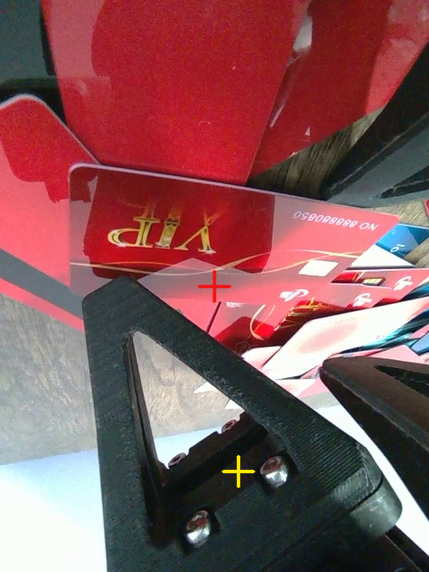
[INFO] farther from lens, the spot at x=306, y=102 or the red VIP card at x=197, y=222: red VIP card at x=197, y=222
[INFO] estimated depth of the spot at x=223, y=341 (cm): 16
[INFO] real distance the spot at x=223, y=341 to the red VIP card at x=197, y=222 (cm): 8
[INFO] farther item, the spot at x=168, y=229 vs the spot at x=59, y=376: spot at x=59, y=376
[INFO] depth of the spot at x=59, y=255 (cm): 9
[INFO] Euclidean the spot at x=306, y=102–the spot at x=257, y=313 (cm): 9
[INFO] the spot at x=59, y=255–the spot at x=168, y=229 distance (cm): 3
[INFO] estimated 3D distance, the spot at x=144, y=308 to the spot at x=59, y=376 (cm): 10
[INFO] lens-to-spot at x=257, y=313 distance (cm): 14
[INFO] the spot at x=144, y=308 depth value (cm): 10
